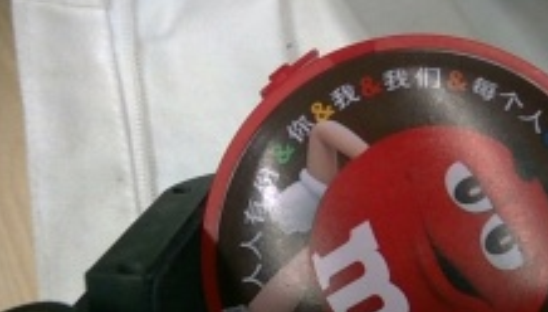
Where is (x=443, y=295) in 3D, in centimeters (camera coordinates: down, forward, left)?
(2.0, 7.3, -2.4)

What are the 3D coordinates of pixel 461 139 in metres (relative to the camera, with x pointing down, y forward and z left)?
(-0.002, 0.073, -0.026)

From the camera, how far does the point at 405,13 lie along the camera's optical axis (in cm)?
20.0

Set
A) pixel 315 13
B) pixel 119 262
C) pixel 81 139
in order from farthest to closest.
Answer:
pixel 315 13 > pixel 81 139 > pixel 119 262

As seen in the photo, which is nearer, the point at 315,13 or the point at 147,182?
the point at 147,182

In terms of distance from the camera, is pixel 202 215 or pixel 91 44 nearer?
pixel 202 215

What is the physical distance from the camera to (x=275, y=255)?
78mm

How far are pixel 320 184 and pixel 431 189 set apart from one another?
0.01 m

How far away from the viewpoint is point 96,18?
0.609 ft

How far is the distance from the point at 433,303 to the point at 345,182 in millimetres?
21

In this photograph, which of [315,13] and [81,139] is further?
[315,13]

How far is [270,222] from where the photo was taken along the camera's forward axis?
0.08 m

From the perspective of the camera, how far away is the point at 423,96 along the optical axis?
0.244ft

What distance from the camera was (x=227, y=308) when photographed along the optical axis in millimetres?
79

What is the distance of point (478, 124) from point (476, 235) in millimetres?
15

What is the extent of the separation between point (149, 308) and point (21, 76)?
0.434ft

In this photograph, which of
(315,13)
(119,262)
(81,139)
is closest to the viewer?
(119,262)

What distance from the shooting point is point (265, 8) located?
0.20m

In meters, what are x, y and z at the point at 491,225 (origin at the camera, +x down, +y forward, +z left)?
(0.010, 0.072, -0.030)

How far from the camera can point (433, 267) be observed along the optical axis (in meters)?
0.07

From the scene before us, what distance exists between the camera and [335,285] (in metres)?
0.08

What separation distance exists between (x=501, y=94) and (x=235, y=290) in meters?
0.05
